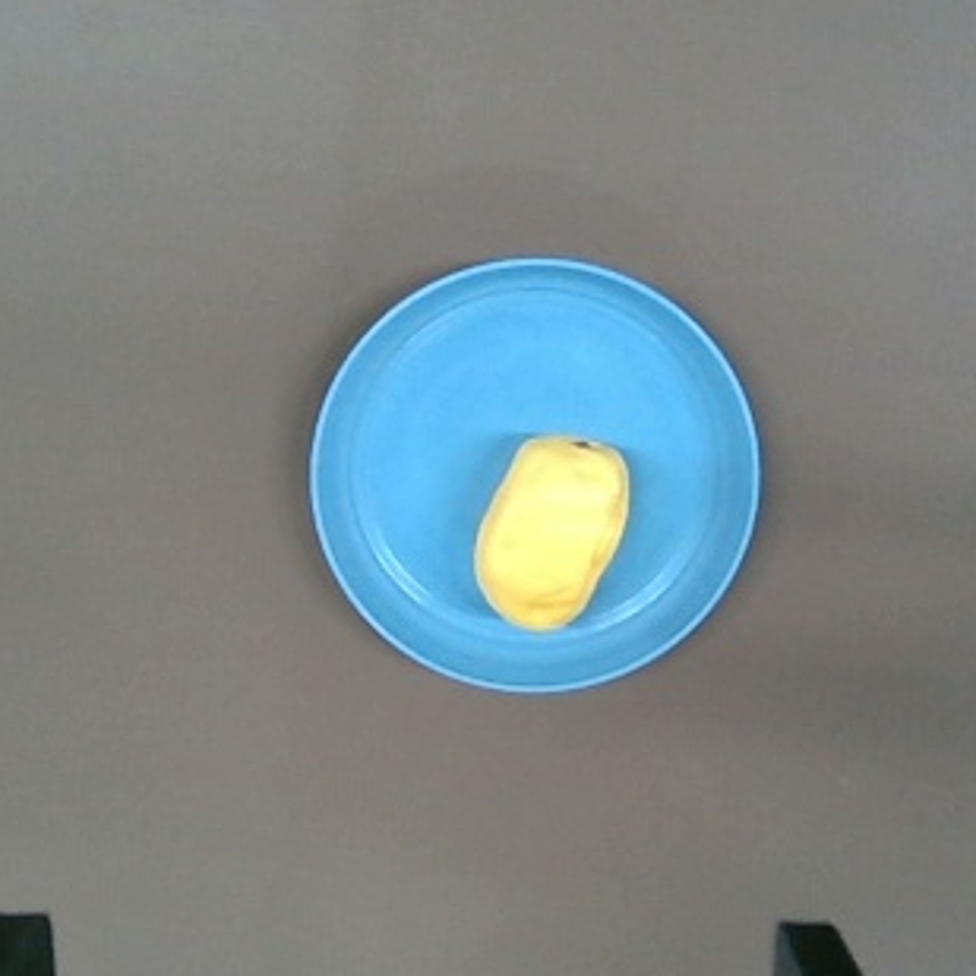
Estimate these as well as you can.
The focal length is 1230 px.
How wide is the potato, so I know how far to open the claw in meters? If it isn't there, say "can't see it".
~0.058 m
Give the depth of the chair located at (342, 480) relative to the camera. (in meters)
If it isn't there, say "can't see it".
can't see it
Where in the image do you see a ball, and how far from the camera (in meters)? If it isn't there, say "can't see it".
can't see it
